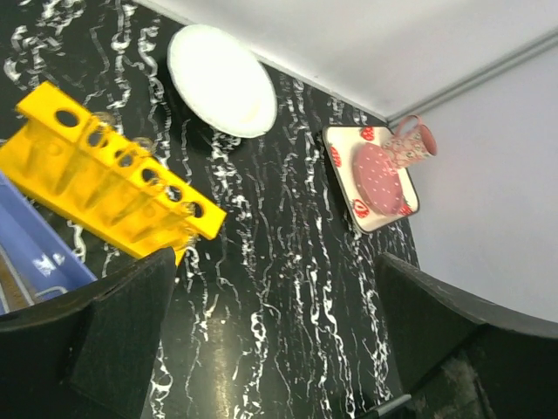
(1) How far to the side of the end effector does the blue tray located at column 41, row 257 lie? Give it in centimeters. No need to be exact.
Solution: Left by 25 cm
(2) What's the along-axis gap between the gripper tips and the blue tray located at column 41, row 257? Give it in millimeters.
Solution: 110 mm
